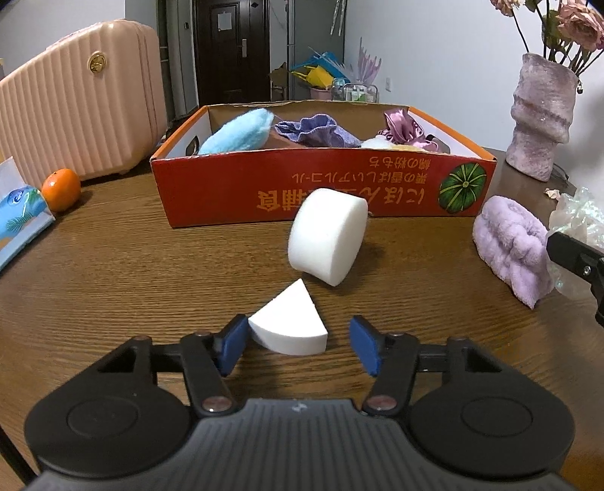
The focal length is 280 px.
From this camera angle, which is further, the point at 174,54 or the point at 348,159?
the point at 174,54

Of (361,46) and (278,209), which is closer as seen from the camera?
(278,209)

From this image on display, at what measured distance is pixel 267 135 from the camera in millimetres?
239

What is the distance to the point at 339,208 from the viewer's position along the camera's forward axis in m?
0.166

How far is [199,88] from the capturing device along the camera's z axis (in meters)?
3.888

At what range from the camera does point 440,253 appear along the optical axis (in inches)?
8.95

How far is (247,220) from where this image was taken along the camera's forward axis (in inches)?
9.99

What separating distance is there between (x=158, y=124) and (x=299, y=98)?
263.0 centimetres

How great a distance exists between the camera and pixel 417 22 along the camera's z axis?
1001 millimetres

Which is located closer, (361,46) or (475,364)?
(475,364)

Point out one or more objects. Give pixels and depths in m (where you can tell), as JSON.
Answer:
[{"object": "tissue pack", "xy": [19, 223]}, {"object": "fluffy lilac headband", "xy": [510, 246], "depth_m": 0.179}, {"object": "pink suitcase", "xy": [76, 102]}, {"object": "round white sponge", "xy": [327, 236], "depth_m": 0.163}, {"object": "white wedge sponge", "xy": [289, 325], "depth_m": 0.150}, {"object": "orange cardboard box", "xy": [264, 181], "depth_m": 0.228}]

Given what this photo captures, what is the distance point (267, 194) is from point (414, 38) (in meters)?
1.504

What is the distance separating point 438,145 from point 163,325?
380 mm

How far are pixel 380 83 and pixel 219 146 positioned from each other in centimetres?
185.6

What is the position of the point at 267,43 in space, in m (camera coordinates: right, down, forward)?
(-0.514, -3.277, 3.534)

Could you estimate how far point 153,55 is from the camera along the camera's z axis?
12.52 inches

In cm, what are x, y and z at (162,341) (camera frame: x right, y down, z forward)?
(-8.9, 5.7, 16.0)

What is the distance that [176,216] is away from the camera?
0.243 meters
